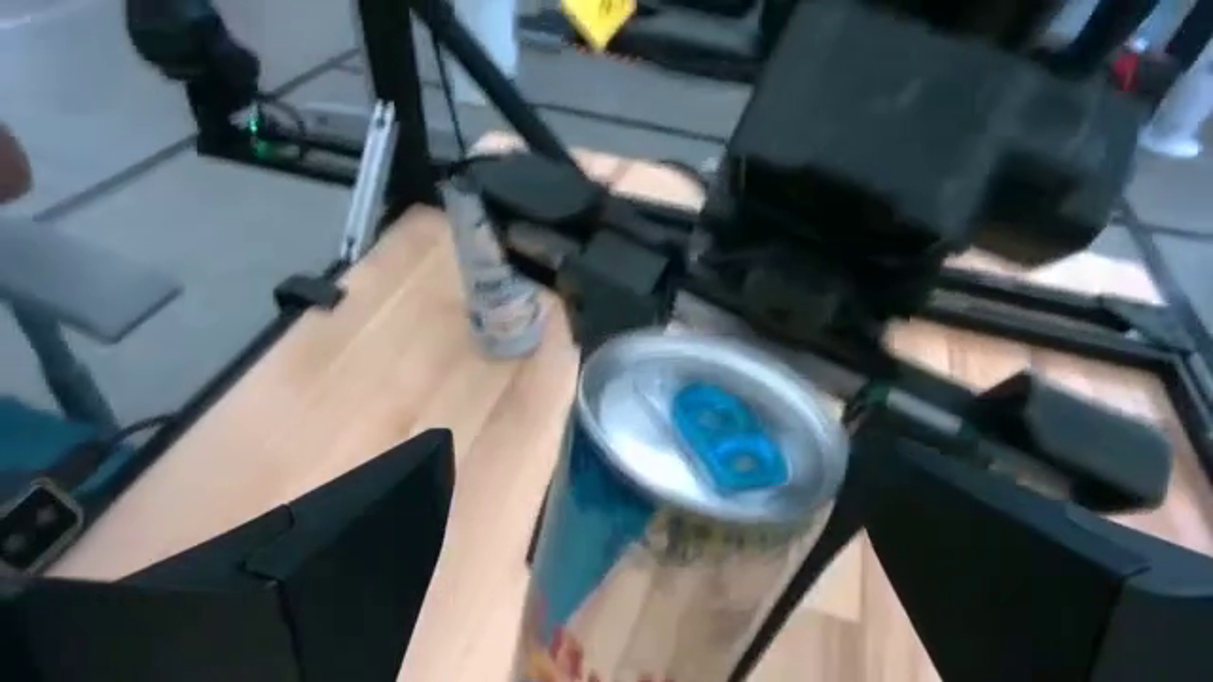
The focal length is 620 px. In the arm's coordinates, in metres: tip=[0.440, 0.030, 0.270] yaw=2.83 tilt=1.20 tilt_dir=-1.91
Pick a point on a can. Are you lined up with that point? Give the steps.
Can: pixel (702, 466)
Spot straight below the gripper: (661, 447)
Gap right in the image ≈ 0.005 m
Gap up in the image ≈ -0.007 m
Image right, in the arm's axes = (cos(yaw), sin(yaw)) = (cos(2.83), sin(2.83)) = (-0.952, 0.307)
Image up, in the arm's axes = (-sin(yaw), cos(yaw)) = (-0.307, -0.952)
Move = gap right * image right + gap up * image up = 0.005 * (-0.952, 0.307) + (-0.007) * (-0.307, -0.952) = (-0.003, 0.008) m
New position = tip + move = (0.440, 0.030) + (-0.003, 0.008) = (0.437, 0.038) m
Length of the move = sqrt((-0.003)^2 + 0.008^2) = 0.009 m
Lined up (within 0.02 m)? 0.009 < 0.02, so yes
